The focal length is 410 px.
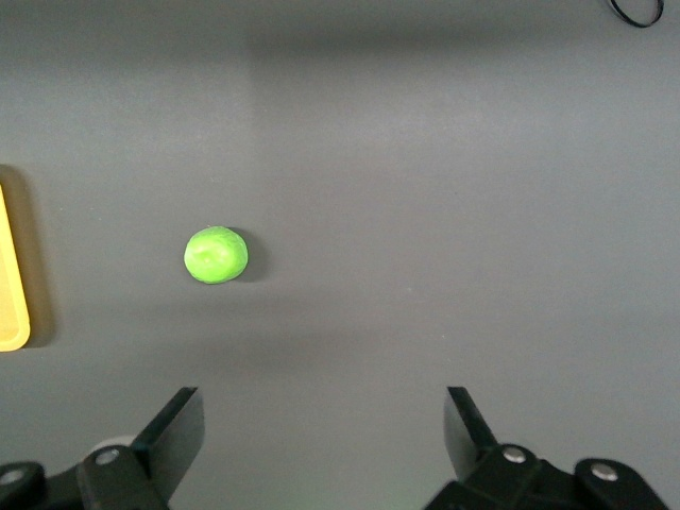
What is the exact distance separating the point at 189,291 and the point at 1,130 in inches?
12.84

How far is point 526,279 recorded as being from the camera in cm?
57.6

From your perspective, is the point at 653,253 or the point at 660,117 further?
the point at 653,253

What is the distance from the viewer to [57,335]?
1.980 feet

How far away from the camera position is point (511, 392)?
61.1cm

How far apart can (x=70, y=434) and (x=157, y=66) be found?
1.857ft

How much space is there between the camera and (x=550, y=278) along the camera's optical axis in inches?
22.65

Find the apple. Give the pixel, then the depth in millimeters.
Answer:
[217,256], 510 millimeters

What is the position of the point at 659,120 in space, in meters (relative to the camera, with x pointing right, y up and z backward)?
(0.413, 0.177, -0.531)

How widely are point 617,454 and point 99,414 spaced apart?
0.803 m

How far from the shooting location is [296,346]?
1.973ft

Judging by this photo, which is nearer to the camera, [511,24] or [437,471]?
[511,24]

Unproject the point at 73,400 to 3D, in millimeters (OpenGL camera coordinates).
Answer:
(-412, -220, -624)

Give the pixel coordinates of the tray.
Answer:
[12,309]

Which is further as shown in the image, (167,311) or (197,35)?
(167,311)

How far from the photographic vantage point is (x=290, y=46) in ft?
1.707

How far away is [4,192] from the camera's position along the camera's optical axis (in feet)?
1.843

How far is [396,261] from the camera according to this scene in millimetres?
574

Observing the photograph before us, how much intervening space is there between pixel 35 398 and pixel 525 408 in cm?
74.7
